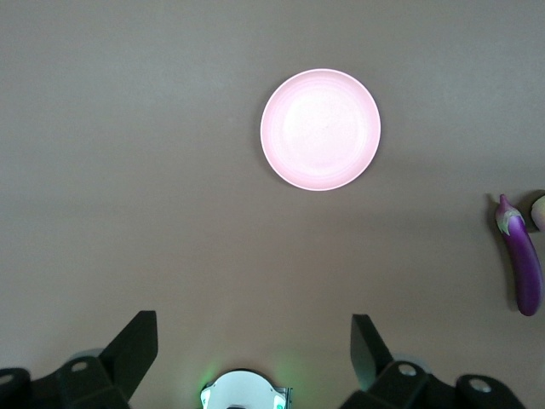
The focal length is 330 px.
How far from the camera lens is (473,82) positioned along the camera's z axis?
0.54 meters

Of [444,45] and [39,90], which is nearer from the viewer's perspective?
[444,45]

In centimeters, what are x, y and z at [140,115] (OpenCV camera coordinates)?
(-23.9, -16.4, 58.0)

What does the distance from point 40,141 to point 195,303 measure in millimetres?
425

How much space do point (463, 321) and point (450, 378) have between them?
0.14 metres

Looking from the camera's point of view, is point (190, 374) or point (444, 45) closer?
point (444, 45)

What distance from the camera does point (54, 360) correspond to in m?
0.74

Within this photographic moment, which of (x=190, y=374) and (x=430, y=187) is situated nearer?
(x=430, y=187)

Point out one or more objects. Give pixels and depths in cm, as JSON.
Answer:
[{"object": "eggplant", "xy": [521, 265], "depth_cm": 57.8}, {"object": "pink plate", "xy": [320, 130], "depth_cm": 56.3}]

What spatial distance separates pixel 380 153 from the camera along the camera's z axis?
1.889 feet

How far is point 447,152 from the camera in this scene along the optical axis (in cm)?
57.0

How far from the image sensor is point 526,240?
560mm

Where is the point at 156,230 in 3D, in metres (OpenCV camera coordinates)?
(-0.230, 0.043, 0.638)

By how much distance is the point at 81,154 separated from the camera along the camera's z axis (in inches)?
23.83

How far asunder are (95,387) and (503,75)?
0.67m

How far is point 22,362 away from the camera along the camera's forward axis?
0.74 meters

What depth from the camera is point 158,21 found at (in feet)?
1.77

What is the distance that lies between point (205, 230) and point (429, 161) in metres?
0.43
